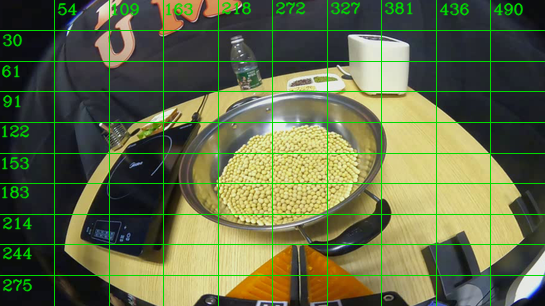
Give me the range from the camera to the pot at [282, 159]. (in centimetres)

26.4 cm

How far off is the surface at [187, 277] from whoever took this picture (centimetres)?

16.8 cm

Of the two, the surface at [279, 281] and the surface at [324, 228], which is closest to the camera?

The surface at [279, 281]

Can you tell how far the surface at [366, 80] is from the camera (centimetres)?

37.6 cm

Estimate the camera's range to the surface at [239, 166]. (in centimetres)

27.3 cm

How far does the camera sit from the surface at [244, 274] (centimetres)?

16.5 cm

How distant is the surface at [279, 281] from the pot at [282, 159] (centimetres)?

19.1 cm

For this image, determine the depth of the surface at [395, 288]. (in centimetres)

10.5 cm

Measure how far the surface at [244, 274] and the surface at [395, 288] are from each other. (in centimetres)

15.2 cm

